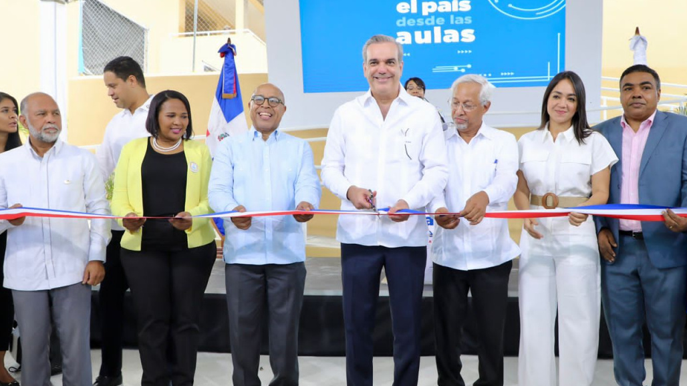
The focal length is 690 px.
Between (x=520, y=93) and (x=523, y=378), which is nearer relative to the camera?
(x=523, y=378)

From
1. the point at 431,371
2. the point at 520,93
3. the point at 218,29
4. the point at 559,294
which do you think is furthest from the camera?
the point at 218,29

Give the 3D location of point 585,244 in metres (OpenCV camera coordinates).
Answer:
(1.04, 0.22, 2.92)

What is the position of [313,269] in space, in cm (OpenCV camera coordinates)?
(-23, 60, 546)

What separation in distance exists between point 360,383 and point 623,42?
500 inches

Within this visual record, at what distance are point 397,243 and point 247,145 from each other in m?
0.83

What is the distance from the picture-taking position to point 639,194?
3.02 m

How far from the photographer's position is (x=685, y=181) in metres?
2.96

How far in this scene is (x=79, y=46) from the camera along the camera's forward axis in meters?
9.67

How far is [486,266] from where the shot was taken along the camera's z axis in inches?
120

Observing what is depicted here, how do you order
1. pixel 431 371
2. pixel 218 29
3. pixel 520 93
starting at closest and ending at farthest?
pixel 431 371 < pixel 520 93 < pixel 218 29

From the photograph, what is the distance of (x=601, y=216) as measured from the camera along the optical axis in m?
3.06

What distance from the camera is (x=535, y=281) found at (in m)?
2.98

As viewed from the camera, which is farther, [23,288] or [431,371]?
[431,371]

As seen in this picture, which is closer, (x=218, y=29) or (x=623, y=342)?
(x=623, y=342)

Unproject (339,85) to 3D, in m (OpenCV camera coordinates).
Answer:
(-0.03, -0.91, 5.83)

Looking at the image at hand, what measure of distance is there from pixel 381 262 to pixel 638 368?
126 cm

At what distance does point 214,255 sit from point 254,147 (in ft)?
1.78

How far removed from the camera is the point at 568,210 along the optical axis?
289cm

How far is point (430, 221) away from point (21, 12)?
1009cm

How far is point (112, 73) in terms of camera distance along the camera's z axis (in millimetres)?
3734

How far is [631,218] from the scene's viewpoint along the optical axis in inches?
113

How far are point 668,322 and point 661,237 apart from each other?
379 mm
